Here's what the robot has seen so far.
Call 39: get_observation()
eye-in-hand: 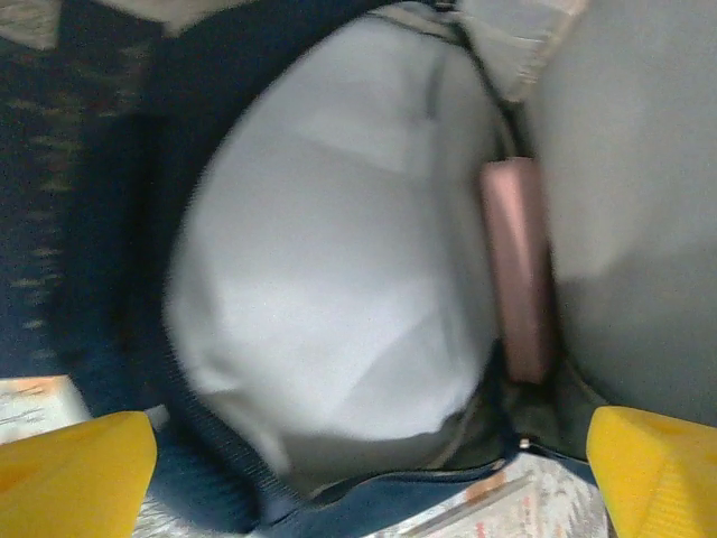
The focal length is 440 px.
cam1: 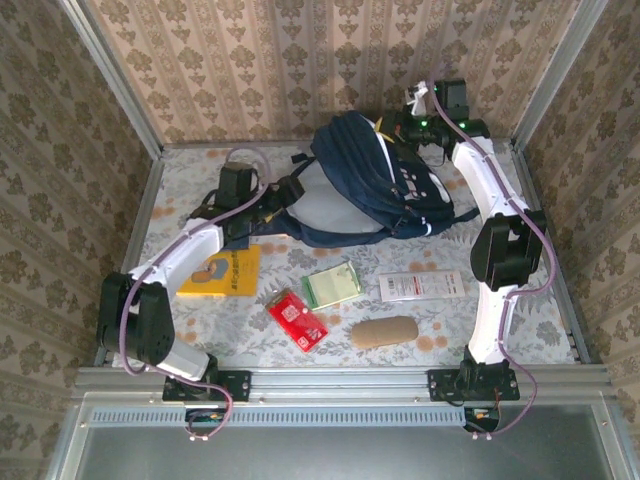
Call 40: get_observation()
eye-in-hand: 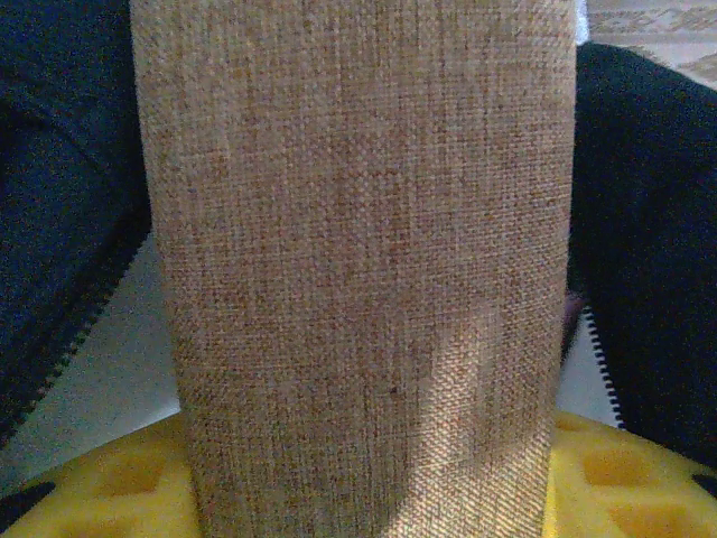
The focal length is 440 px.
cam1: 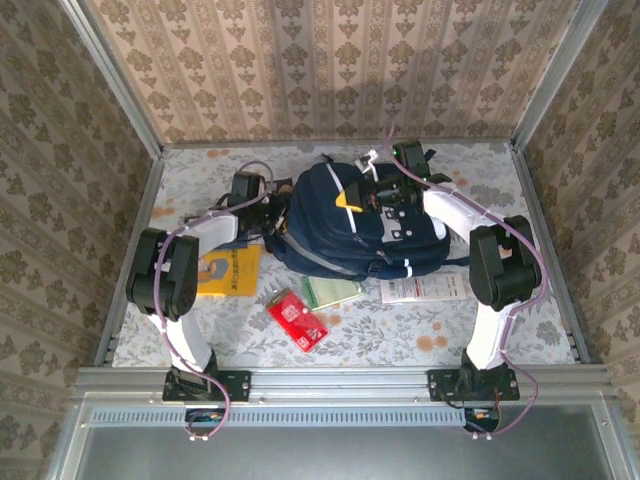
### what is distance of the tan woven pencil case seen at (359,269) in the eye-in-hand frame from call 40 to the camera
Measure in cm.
6.0 cm.

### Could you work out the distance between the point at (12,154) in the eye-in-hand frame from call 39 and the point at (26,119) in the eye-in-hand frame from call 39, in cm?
1.8 cm.

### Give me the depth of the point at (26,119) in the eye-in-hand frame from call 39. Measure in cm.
19.3 cm.

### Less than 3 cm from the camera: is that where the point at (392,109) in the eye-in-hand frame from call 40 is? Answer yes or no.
No.

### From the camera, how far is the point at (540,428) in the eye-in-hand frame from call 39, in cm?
31.7 cm.

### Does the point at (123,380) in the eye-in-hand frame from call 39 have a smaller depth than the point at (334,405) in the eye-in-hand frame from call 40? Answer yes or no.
No.

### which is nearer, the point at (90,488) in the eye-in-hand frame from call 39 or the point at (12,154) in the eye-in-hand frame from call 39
The point at (90,488) in the eye-in-hand frame from call 39.

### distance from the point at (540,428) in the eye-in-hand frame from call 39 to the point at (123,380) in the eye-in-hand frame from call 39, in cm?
27.5 cm.

